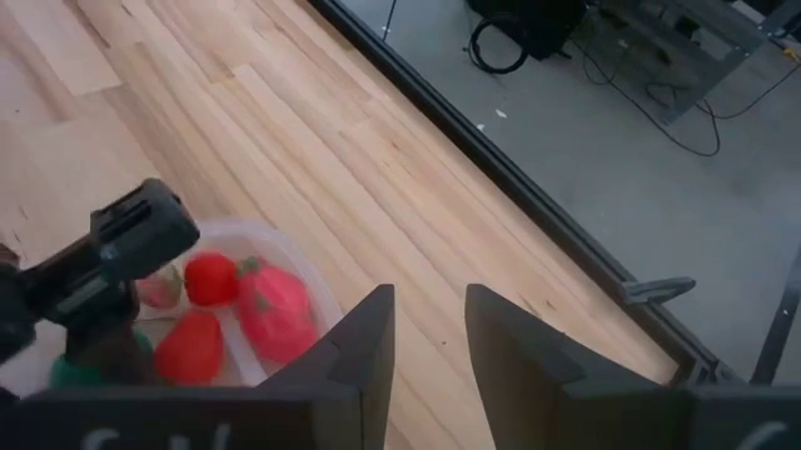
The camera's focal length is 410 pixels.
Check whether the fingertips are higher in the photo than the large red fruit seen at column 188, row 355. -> Yes.
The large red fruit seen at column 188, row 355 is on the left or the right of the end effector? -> The answer is left.
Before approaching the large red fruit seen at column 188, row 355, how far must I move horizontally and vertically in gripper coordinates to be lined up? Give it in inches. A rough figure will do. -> Move the gripper 5 in left and 4 in down.
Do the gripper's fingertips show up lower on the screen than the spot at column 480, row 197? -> Yes.
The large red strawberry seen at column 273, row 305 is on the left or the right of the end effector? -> The answer is left.
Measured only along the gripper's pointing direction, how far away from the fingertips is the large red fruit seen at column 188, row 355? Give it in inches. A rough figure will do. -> 4 in more.
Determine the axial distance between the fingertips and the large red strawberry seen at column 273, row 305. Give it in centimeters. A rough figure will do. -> Approximately 13 cm.
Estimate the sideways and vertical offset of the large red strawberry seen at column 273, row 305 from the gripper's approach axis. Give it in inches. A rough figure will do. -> Go 4 in left and 3 in down.
